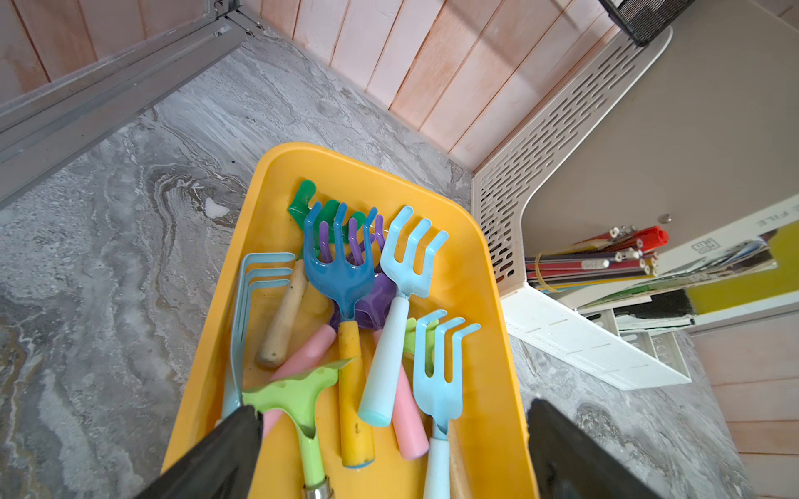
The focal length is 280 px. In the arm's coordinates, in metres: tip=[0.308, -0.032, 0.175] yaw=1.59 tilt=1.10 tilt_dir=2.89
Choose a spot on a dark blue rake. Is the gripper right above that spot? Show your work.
Dark blue rake: pixel (338, 267)
Spot straight below the gripper: (293, 431)
Error right in the image: about 0.004 m
Error up in the image: about 0.106 m
Image right, in the arm's axes = (cos(yaw), sin(yaw)) = (cos(1.59), sin(1.59)) = (-0.019, 1.000)
Image up, in the arm's axes = (-sin(yaw), cos(yaw)) = (-1.000, -0.019)
Move = error right * image right + error up * image up = 0.004 * (-0.019, 1.000) + 0.106 * (-1.000, -0.019) = (-0.106, 0.002) m
Target = tip + move = (0.308, -0.032) + (-0.106, 0.002) = (0.202, -0.030) m
Distance to move = sqrt((-0.106)^2 + 0.002^2) = 0.106 m
Lined up (within 0.02 m)? 0.106 >= 0.02, so no
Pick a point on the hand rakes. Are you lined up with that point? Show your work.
Hand rakes: pixel (379, 329)
Spot straight below the gripper: (293, 431)
Error right in the image: about 0.046 m
Error up in the image: about 0.066 m
Image right, in the arm's axes = (cos(yaw), sin(yaw)) = (cos(1.59), sin(1.59)) = (-0.019, 1.000)
Image up, in the arm's axes = (-sin(yaw), cos(yaw)) = (-1.000, -0.019)
Move = error right * image right + error up * image up = 0.046 * (-0.019, 1.000) + 0.066 * (-1.000, -0.019) = (-0.067, 0.045) m
Target = tip + move = (0.308, -0.032) + (-0.067, 0.045) = (0.241, 0.013) m
Distance to move = sqrt((-0.067)^2 + 0.045^2) = 0.081 m
Lined up (within 0.02 m)? 0.081 >= 0.02, so no
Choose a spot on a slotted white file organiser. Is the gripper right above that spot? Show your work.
Slotted white file organiser: pixel (539, 142)
Spot straight below the gripper: (293, 431)
Error right in the image: about 0.238 m
Error up in the image: about 0.311 m
Image right, in the arm's axes = (cos(yaw), sin(yaw)) = (cos(1.59), sin(1.59)) = (-0.019, 1.000)
Image up, in the arm's axes = (-sin(yaw), cos(yaw)) = (-1.000, -0.019)
Move = error right * image right + error up * image up = 0.238 * (-0.019, 1.000) + 0.311 * (-1.000, -0.019) = (-0.316, 0.232) m
Target = tip + move = (0.308, -0.032) + (-0.316, 0.232) = (-0.008, 0.200) m
Distance to move = sqrt((-0.316)^2 + 0.232^2) = 0.392 m
Lined up (within 0.02 m)? 0.392 >= 0.02, so no
